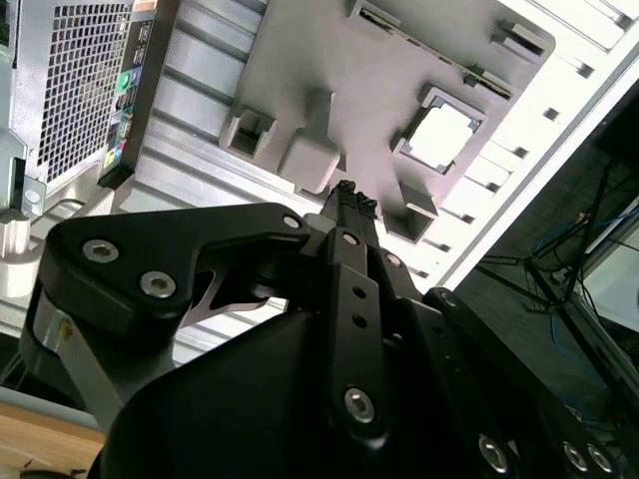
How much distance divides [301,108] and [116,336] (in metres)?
0.30

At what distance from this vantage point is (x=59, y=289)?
0.07 metres

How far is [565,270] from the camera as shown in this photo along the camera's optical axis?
1359 millimetres

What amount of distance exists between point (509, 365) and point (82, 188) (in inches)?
12.59

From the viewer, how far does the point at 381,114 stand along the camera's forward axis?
345 millimetres

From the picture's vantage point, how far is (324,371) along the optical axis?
2.67 inches

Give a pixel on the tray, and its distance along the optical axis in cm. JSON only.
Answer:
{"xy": [380, 70], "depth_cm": 32.6}

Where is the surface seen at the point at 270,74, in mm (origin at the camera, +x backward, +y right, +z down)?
(-332, -40, -137)

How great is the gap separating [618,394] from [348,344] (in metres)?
1.07

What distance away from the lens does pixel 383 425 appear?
6.3cm

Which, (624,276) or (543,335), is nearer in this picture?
(624,276)

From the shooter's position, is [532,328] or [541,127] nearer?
[541,127]

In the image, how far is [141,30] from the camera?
0.953ft

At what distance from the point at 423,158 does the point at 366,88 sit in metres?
0.08

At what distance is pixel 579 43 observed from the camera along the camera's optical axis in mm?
315

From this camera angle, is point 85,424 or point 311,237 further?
point 85,424

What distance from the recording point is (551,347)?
64.58 inches

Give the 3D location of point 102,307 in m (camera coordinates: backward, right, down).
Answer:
(-0.069, -0.038, 0.012)
